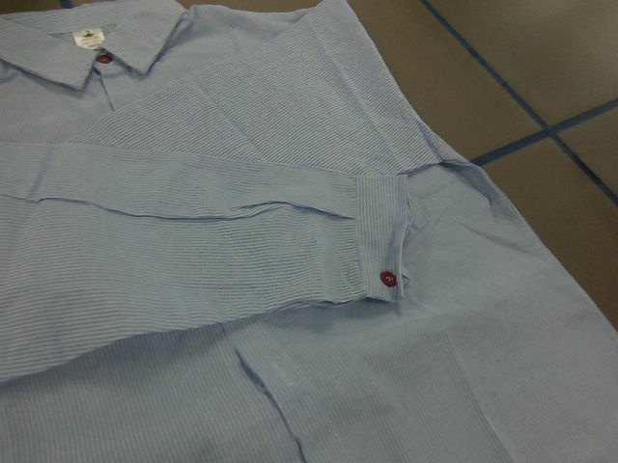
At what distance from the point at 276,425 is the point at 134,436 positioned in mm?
84

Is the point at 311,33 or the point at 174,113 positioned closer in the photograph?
the point at 174,113

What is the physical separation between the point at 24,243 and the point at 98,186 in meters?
0.07

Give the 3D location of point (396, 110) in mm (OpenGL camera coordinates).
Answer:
(85, 121, -439)

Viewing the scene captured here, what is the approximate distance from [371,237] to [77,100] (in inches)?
10.72

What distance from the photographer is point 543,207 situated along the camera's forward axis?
0.43 meters

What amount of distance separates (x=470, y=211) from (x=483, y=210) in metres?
0.01

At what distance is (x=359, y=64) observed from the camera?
1.503 ft

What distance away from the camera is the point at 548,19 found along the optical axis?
1.969 ft

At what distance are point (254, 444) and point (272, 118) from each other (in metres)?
0.27

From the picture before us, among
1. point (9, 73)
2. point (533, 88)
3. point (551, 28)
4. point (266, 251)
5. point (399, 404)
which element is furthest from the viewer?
point (551, 28)

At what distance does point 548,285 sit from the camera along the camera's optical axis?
1.246ft

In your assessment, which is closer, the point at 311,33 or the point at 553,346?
the point at 553,346

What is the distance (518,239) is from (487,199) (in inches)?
1.78

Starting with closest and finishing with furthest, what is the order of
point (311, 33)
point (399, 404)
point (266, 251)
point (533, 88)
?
point (399, 404)
point (266, 251)
point (311, 33)
point (533, 88)

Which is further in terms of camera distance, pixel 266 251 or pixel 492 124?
pixel 492 124

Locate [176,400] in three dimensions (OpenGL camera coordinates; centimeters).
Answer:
(-8.2, -10.3, -27.6)

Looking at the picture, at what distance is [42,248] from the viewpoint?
0.31m

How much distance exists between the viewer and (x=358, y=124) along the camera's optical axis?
0.43 metres

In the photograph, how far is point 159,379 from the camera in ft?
0.92

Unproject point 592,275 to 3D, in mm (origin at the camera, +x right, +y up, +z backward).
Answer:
(252, -37, -398)

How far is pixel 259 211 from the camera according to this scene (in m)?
0.35

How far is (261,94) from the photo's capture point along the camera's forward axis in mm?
426
